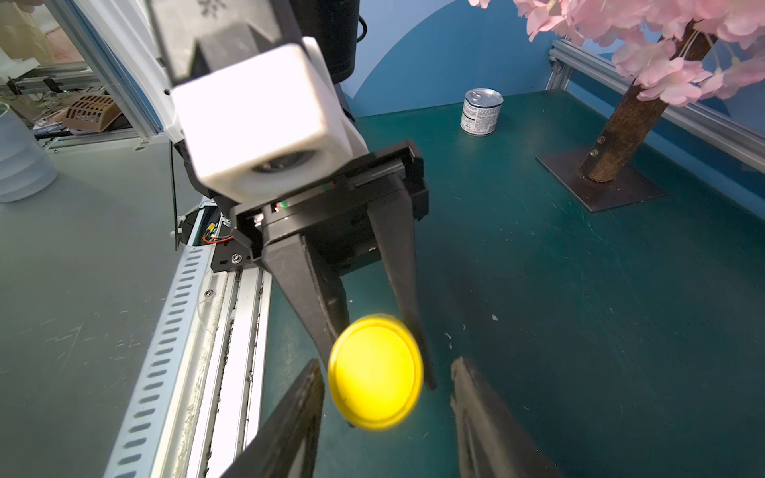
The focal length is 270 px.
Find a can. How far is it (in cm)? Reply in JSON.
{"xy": [482, 105], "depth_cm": 53.7}
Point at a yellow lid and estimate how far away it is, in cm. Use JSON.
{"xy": [375, 361], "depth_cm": 9.2}
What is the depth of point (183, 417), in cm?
26.1
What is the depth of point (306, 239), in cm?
13.8
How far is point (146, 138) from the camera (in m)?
0.61
